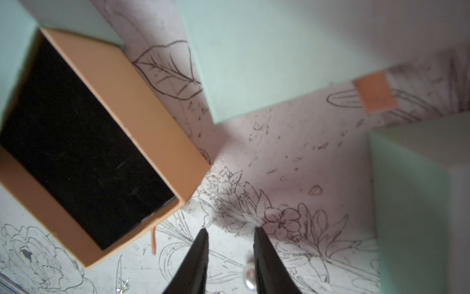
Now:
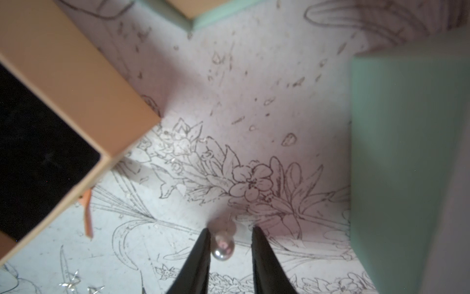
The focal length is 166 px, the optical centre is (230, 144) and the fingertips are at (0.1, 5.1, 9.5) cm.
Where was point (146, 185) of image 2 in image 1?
[193, 215]
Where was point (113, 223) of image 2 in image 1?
[163, 242]
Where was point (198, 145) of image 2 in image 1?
[237, 188]
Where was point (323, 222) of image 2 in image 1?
[350, 269]
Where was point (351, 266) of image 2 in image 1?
out of view
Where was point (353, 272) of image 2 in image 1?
out of view
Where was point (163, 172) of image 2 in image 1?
[207, 206]
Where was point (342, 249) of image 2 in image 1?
out of view
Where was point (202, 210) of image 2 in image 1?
[236, 241]
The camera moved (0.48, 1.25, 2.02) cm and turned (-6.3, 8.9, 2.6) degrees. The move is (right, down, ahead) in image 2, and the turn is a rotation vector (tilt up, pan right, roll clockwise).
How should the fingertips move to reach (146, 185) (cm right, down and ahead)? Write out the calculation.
In image 1: (193, 215)
Lens distortion: small
With the camera's turn undone = (193, 215) rotated by (6.3, -8.9, -2.6) degrees = (170, 199)
Shift in x = 170 - 146 = 24 px
Pixels from centre = 170 - 230 = -60 px
Depth = (focal length × move right - pixels from centre × move ahead) / shift = (166 × 0.48 - (-60) × 2.02) / 24 = (79.68 - (-121.2)) / 24 = 200.88 / 24 = 8.4 cm
Right of the camera = (x - centre x) × depth / focal length = (146 - 230) × 8.4 / 166 = -4.3 cm
Down from the camera = (y - centre y) × depth / focal length = (185 - 144) × 8.4 / 166 = 2.1 cm
From the fingertips = (right, down, depth) - fingertips = (-4.3, 2.1, 8.4) - (0.1, 5.1, 9.5) = (-4.4, -3.0, -1.1) cm
Is that point where the fingertips would close? no
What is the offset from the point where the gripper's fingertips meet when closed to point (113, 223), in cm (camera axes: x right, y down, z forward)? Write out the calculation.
In image 1: (163, 242)
Lens distortion: small
With the camera's turn undone = (163, 242) rotated by (6.3, -8.9, -2.6) degrees = (140, 228)
Shift in x = 140 - 113 = 27 px
Pixels from centre = 140 - 230 = -90 px
Depth = (focal length × move right - pixels from centre × move ahead) / shift = (166 × 0.48 - (-90) × 2.02) / 27 = (79.68 - (-181.8)) / 27 = 261.48 / 27 = 9.7 cm
Right of the camera ≈ -6.9 cm
Down from the camera ≈ 4.3 cm
From the fingertips = (right, down, depth) - fingertips = (-6.9, 4.3, 9.7) - (0.1, 5.1, 9.5) = (-7.0, -0.8, 0.2) cm
Is that point where the fingertips would close? no
